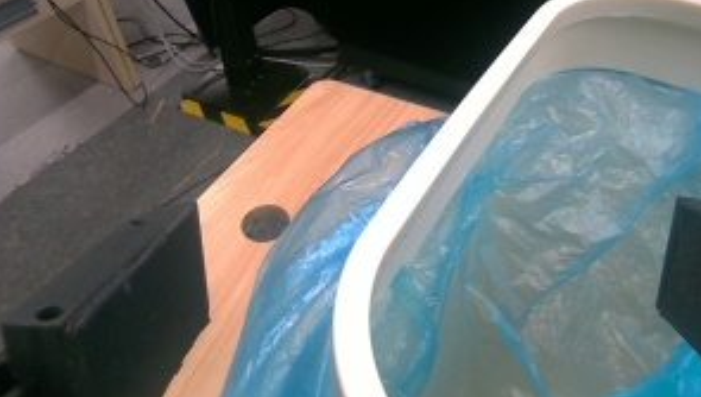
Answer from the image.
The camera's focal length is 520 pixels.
(1) Which one is less deep in the scene, pixel (169,158) or pixel (79,379)?
Solution: Pixel (79,379)
(2) From the camera, how far is pixel (74,148) in metres? No need to be exact.
Solution: 1.5 metres
(3) Work out how far pixel (36,193) is from the camera's viewpoint. Use metres. No need to be exact.
Solution: 1.4 metres
(4) What is the Euclidean distance between pixel (74,148) and pixel (36,193) in metres? No need to be exact.
Solution: 0.2 metres
(5) Is pixel (412,198) further back in the scene than pixel (108,65)?
Solution: No
(6) need distance pixel (495,250) to pixel (108,65)
Use metres. No need to be exact.
Solution: 1.6 metres
